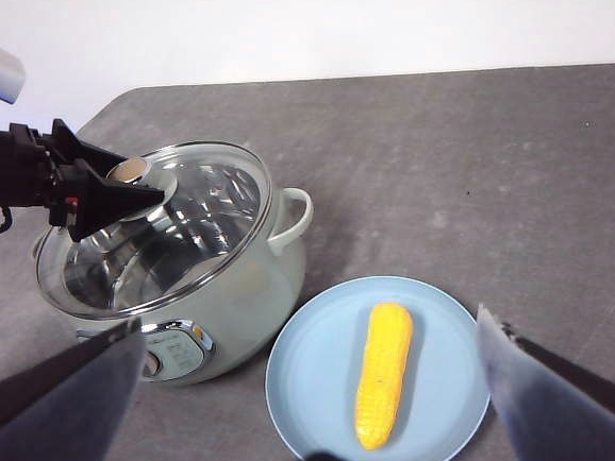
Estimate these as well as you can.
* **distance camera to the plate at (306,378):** 44.8 cm
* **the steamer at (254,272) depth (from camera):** 42.1 cm
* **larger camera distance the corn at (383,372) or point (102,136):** point (102,136)
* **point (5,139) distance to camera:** 37.9 cm
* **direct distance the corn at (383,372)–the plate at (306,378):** 8.4 cm
